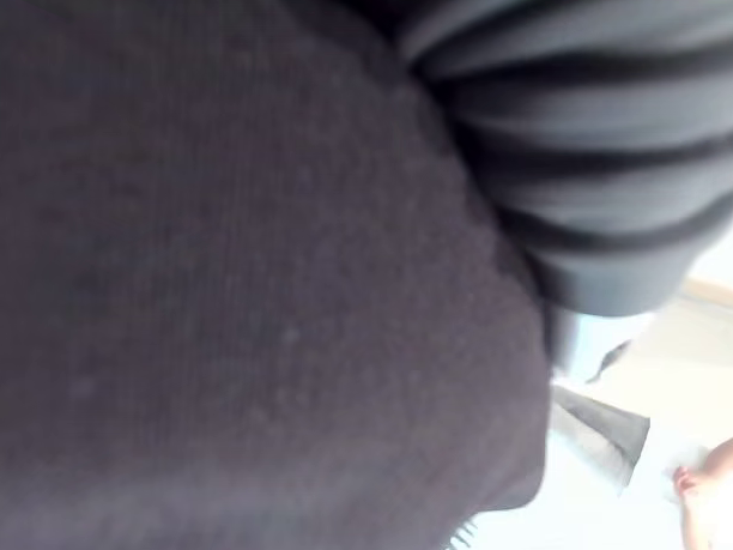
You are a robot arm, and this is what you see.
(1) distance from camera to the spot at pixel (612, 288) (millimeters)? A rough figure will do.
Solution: 64 millimetres
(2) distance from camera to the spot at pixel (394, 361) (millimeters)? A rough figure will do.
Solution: 69 millimetres
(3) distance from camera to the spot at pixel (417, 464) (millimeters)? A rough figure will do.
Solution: 76 millimetres
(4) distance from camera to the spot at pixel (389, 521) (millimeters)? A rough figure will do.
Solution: 74 millimetres
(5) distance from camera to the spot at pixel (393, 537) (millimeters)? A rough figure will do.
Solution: 73 millimetres
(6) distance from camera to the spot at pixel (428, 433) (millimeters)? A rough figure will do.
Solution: 75 millimetres
